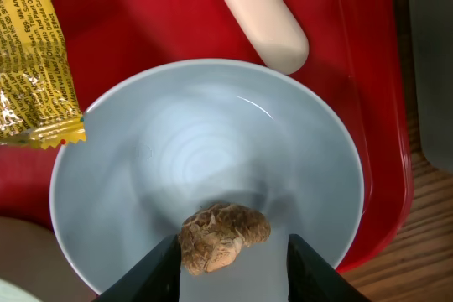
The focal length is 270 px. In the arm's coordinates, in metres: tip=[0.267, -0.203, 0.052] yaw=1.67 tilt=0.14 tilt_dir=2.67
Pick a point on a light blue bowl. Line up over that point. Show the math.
Light blue bowl: at (210, 131)
Spot straight below the gripper: (226, 177)
Offset right in the picture ≈ -0.007 m
Offset up in the picture ≈ 0.027 m
Picture right, in the arm's axes = (cos(yaw), sin(yaw)) = (cos(1.67), sin(1.67)) = (-0.099, 0.995)
Picture up, in the arm's axes = (-sin(yaw), cos(yaw)) = (-0.995, -0.099)
Move = offset right × picture right + offset up × picture up = -0.007 × (-0.099, 0.995) + 0.027 × (-0.995, -0.099) = (-0.026, -0.010) m
Goal = tip + move = (0.267, -0.203) + (-0.026, -0.010) = (0.241, -0.213) m
Distance to move = √((-0.026)² + (-0.010)²) = 0.028 m
Lined up before moving (within 0.02 m)? 0.028 ≥ 0.02, so no
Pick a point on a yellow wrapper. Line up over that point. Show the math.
Yellow wrapper: at (20, 84)
Spot straight below the gripper: (226, 177)
Offset right in the picture ≈ -0.063 m
Offset up in the picture ≈ 0.055 m
Picture right, in the arm's axes = (cos(yaw), sin(yaw)) = (cos(1.67), sin(1.67)) = (-0.099, 0.995)
Picture up, in the arm's axes = (-sin(yaw), cos(yaw)) = (-0.995, -0.099)
Move = offset right × picture right + offset up × picture up = -0.063 × (-0.099, 0.995) + 0.055 × (-0.995, -0.099) = (-0.048, -0.068) m
Goal = tip + move = (0.267, -0.203) + (-0.048, -0.068) = (0.219, -0.271) m
Distance to move = √((-0.048)² + (-0.068)²) = 0.083 m
Lined up before moving (within 0.02 m)? 0.083 ≥ 0.02, so no
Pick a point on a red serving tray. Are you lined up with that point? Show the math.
Red serving tray: at (128, 36)
Spot straight below the gripper: (226, 177)
Offset right in the picture ≈ -0.044 m
Offset up in the picture ≈ 0.072 m
Picture right, in the arm's axes = (cos(yaw), sin(yaw)) = (cos(1.67), sin(1.67)) = (-0.099, 0.995)
Picture up, in the arm's axes = (-sin(yaw), cos(yaw)) = (-0.995, -0.099)
Move = offset right × picture right + offset up × picture up = -0.044 × (-0.099, 0.995) + 0.072 × (-0.995, -0.099) = (-0.067, -0.051) m
Goal = tip + move = (0.267, -0.203) + (-0.067, -0.051) = (0.200, -0.254) m
Distance to move = √((-0.067)² + (-0.051)²) = 0.084 m
Lined up (within 0.02 m)? 0.084 ≥ 0.02, so no
